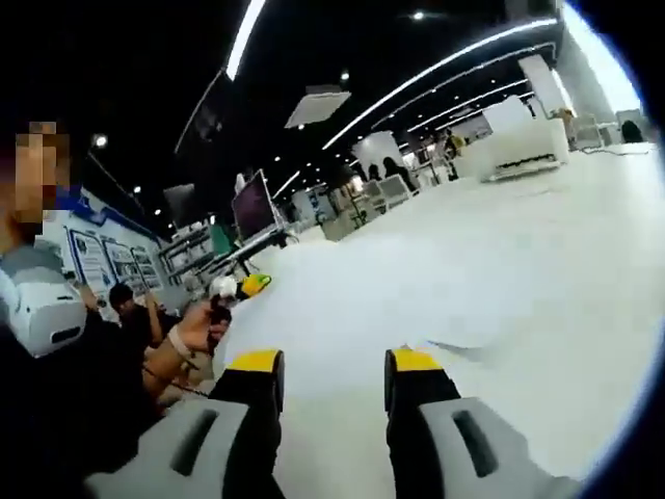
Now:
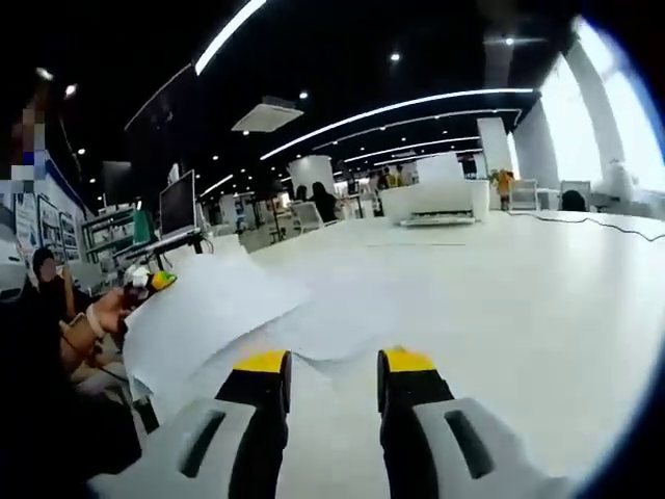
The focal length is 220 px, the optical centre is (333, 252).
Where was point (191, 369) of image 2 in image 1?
[300, 381]
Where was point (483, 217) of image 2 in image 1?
[566, 159]
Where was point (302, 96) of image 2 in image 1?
[344, 77]
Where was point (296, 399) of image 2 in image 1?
hidden
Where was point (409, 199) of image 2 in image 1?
[491, 151]
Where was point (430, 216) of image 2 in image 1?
[514, 167]
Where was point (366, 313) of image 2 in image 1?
[500, 279]
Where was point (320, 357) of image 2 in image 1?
[467, 341]
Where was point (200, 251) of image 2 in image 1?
[286, 248]
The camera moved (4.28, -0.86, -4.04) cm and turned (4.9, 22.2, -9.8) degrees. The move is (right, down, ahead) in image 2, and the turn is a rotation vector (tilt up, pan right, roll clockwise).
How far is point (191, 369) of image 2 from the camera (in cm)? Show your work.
Match in image 1: (300, 381)
Lens distortion: too large to triangulate
Estimated depth ≈ 17.8 cm
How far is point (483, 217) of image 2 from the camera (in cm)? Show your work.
Match in image 1: (566, 159)
Lens distortion: too large to triangulate
Estimated depth ≈ 64.6 cm
